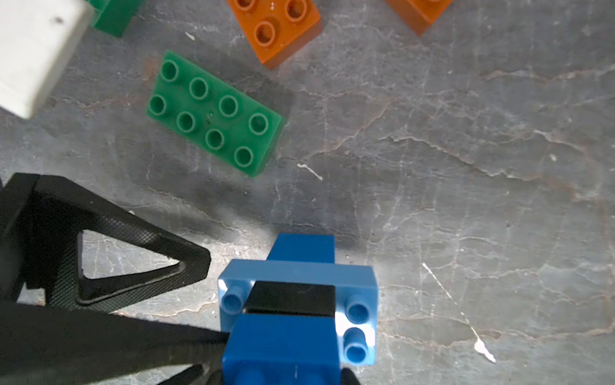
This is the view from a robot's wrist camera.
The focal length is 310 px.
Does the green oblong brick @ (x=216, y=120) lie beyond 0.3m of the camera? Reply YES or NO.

NO

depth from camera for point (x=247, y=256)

About 0.180m

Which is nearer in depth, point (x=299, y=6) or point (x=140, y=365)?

Point (x=140, y=365)

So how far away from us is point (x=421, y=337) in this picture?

About 0.180m

